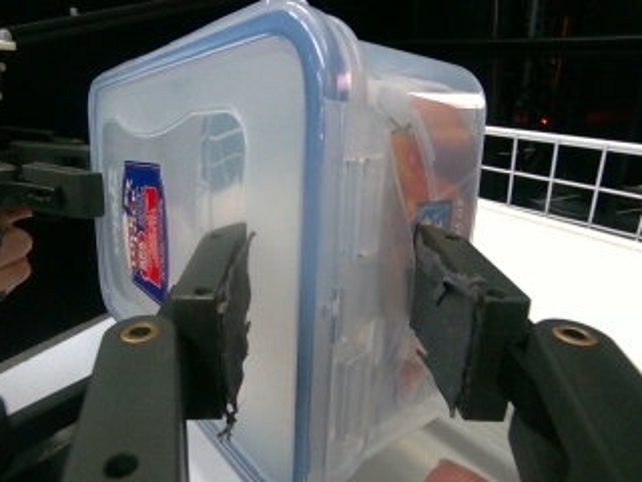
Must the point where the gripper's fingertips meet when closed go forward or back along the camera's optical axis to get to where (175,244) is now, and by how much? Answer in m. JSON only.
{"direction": "forward", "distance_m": 0.059}

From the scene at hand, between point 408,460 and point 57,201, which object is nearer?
point 57,201

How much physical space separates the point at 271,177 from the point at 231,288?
0.03m

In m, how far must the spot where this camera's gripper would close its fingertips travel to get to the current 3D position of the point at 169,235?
0.09

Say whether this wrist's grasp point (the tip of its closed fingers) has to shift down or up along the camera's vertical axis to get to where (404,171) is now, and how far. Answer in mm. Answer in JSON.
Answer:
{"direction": "up", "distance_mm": 23}

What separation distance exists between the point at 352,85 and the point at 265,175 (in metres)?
0.03

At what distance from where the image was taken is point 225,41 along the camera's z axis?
10.9 centimetres

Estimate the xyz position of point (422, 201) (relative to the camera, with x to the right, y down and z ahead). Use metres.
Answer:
(0.026, -0.010, 0.115)

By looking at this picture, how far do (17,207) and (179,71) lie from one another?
169 mm

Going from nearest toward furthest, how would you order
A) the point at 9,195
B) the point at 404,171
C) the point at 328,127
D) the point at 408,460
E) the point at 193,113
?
the point at 328,127, the point at 404,171, the point at 193,113, the point at 9,195, the point at 408,460

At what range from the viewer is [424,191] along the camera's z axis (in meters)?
0.12

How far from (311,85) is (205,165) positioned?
0.237ft

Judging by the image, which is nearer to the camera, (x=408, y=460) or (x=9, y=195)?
(x=9, y=195)

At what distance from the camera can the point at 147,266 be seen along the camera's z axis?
7.64 inches

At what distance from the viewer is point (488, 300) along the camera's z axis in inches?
2.90

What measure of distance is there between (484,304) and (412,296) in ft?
0.12

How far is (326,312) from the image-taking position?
0.09 meters

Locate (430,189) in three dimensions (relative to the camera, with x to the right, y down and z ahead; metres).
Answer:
(0.029, -0.014, 0.119)

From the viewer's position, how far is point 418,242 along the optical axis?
10.5 cm

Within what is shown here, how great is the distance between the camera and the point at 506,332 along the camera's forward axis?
2.97 inches

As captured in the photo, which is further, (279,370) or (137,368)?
(279,370)

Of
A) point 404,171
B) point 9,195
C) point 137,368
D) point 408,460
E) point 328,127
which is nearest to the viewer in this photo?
point 137,368

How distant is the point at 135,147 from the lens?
0.620 feet

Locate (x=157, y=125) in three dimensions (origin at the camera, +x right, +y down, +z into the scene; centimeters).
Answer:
(-6.7, -4.7, 17.3)

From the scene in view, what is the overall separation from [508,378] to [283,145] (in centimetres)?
6.2

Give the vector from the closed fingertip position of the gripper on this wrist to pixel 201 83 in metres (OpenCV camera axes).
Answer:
(-0.038, -0.056, 0.023)

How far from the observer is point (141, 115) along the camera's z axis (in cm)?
18.1
